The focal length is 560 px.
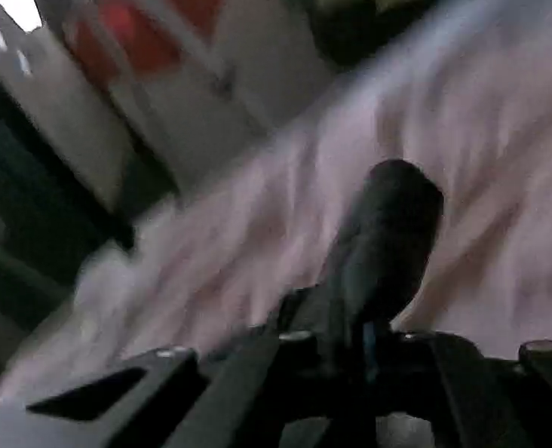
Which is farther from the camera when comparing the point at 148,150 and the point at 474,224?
the point at 148,150

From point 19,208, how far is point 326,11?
1234 mm

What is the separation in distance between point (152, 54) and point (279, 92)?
1.396ft

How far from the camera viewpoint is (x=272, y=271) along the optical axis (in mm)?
356

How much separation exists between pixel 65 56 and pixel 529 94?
103.3 centimetres

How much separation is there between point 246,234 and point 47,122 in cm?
65.3

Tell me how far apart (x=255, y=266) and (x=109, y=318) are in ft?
0.54

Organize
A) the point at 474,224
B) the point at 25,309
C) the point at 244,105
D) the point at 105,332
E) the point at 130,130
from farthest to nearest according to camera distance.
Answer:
the point at 25,309 > the point at 130,130 > the point at 244,105 > the point at 105,332 > the point at 474,224

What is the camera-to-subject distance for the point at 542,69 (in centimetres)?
27.9

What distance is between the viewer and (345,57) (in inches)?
44.26

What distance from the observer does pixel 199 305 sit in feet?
1.27

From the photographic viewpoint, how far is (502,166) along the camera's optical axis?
0.873ft

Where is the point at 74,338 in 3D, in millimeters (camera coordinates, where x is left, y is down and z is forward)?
(184, 104, 478)

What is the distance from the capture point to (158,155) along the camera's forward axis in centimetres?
121.7

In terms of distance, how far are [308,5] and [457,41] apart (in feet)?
2.88

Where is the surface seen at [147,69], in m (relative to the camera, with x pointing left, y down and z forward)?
(0.271, -0.312, 1.108)

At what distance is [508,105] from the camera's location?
0.931ft

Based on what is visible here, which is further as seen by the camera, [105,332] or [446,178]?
[105,332]

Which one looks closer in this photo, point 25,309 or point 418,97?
point 418,97

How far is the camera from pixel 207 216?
442 mm

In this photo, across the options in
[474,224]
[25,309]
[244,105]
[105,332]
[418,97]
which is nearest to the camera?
[474,224]

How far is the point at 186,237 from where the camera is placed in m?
0.44

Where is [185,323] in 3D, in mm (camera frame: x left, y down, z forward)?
(64, 69, 386)
